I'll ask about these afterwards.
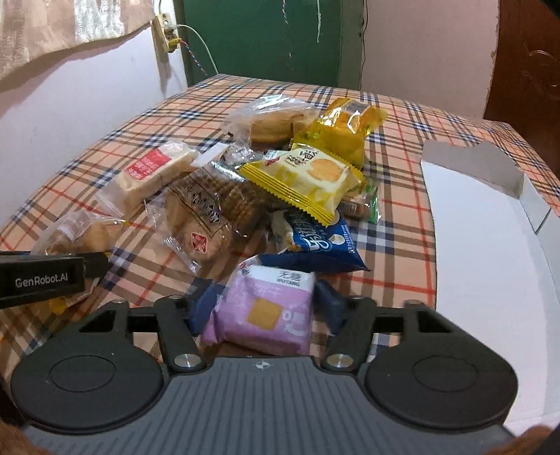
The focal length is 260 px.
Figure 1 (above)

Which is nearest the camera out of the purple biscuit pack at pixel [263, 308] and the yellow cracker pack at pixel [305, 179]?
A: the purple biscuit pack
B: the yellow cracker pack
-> A
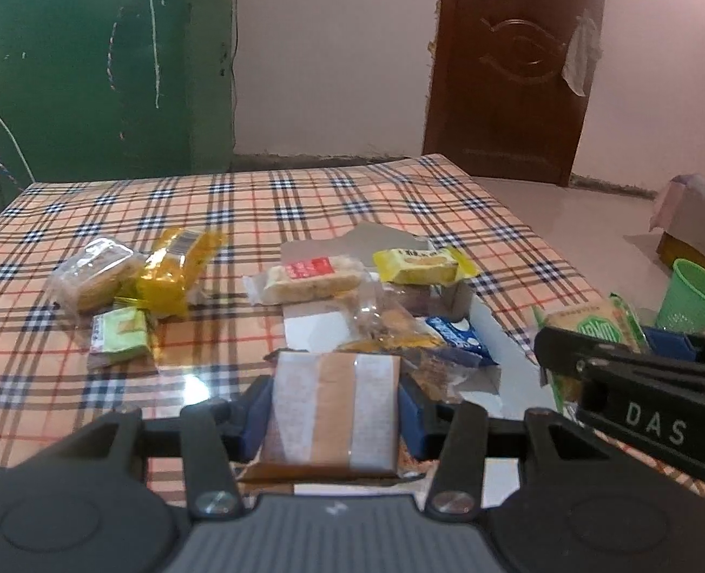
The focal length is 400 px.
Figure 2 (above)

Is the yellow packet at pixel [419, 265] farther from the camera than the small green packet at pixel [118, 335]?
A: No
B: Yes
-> B
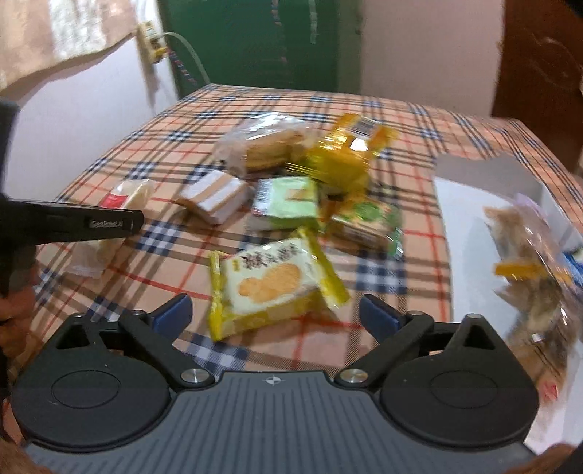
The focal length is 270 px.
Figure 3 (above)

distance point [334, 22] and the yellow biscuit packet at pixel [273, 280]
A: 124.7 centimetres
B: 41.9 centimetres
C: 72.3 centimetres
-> C
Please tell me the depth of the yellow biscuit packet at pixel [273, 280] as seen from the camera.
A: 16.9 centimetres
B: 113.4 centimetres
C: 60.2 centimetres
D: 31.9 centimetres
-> A
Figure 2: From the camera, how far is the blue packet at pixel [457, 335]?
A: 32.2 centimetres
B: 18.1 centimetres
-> A
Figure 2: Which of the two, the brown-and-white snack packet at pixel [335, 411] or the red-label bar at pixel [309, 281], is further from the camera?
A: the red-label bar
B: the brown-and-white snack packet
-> A
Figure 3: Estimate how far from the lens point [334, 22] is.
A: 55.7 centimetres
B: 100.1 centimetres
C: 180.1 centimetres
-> A
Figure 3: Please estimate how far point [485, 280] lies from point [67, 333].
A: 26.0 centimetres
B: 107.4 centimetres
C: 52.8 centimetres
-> A
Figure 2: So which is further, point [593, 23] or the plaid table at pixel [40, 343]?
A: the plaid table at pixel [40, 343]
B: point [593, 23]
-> B
